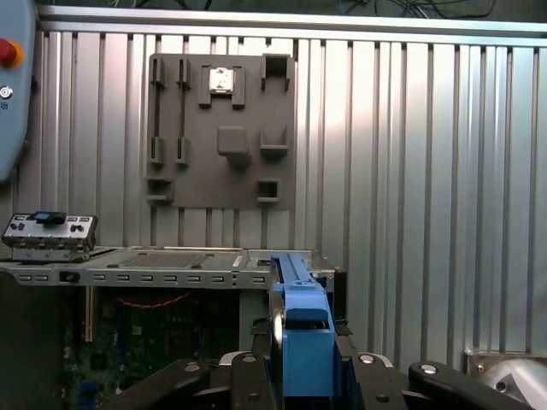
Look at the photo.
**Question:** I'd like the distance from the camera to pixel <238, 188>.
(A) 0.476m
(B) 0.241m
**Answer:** (A)

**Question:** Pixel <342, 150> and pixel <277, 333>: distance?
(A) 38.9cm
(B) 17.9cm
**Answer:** (A)

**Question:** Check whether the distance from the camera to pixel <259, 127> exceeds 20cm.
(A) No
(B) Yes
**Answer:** (B)

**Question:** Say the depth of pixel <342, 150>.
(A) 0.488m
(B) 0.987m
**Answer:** (A)

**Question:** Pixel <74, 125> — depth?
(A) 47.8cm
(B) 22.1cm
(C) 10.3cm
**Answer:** (A)

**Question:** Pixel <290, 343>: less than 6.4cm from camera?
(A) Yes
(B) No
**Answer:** (B)

